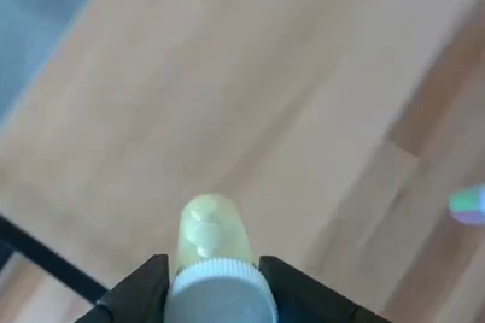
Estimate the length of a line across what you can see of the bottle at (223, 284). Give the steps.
True size ≈ 2.1 cm
Endpoints: (175, 276), (270, 292)
Apparent size = √((270 − 175)² + (292 − 276)²) = 96 px
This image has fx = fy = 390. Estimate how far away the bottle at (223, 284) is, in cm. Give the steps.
Depth = focal length × true size ÷ apparent size = 390 × 2.1 ÷ 96 = 8.5 cm
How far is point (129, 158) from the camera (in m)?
0.23
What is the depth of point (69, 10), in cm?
127.5
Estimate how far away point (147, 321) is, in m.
0.07
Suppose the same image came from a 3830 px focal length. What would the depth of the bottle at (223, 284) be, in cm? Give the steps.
Depth = focal length × true size ÷ apparent size = 3830 × 2.1 ÷ 96 = 83.8 cm
